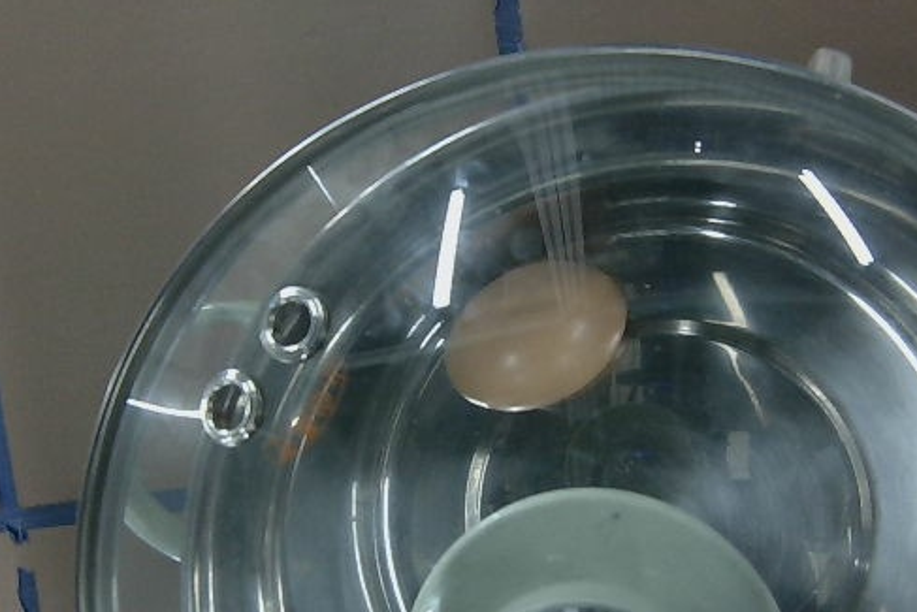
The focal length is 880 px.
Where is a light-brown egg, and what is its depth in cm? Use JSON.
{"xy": [537, 334], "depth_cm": 27.1}
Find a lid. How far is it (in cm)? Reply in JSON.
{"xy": [722, 287], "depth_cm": 25.9}
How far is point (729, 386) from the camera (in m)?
0.277
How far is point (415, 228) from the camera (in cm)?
22.9
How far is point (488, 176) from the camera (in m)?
0.220
